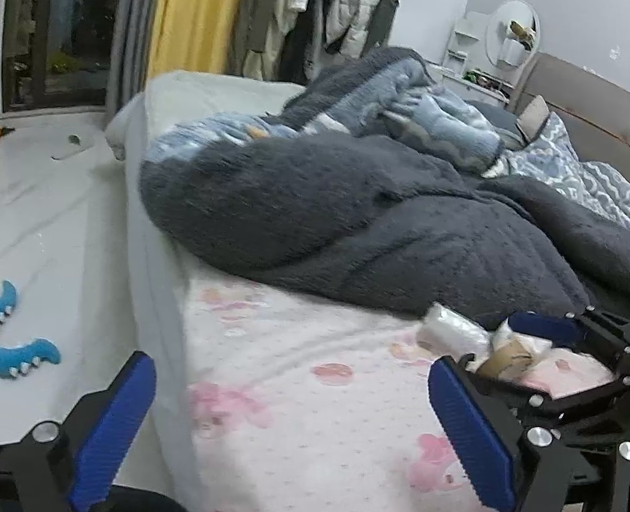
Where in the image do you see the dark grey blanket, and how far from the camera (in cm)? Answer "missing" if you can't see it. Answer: (353, 232), 32 cm
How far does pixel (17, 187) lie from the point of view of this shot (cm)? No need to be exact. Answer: 105
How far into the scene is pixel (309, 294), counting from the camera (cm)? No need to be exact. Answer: 33
